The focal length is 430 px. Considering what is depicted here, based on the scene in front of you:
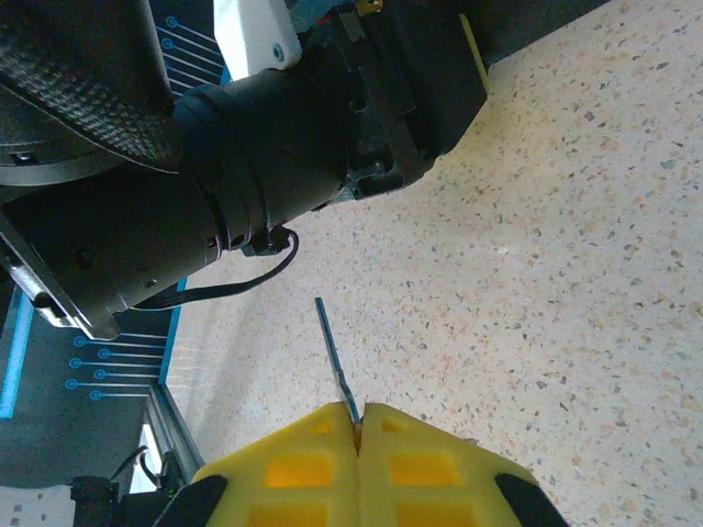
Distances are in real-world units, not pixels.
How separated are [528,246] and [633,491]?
0.099m

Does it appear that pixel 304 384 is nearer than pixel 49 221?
No

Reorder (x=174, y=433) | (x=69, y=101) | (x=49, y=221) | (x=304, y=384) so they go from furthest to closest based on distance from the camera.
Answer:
(x=174, y=433), (x=304, y=384), (x=49, y=221), (x=69, y=101)

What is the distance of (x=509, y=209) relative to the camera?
20.4cm

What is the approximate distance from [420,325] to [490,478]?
0.179 metres

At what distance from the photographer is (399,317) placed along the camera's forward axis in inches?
10.03

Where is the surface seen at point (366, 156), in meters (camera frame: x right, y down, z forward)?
(0.005, -0.040, 0.156)

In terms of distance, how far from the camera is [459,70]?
16.5 cm

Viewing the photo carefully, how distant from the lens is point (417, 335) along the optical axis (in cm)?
24.0

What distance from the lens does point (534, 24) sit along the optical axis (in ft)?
0.582

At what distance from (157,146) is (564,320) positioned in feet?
0.518

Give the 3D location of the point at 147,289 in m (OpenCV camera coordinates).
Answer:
(-0.063, 0.007, 0.131)

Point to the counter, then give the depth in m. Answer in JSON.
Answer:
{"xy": [571, 275], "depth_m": 0.173}

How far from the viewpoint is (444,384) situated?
0.218 meters

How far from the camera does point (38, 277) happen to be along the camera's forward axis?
114 millimetres

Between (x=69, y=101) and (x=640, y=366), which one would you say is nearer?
(x=69, y=101)

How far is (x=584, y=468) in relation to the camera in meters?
0.157

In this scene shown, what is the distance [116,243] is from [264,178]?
4.9 cm
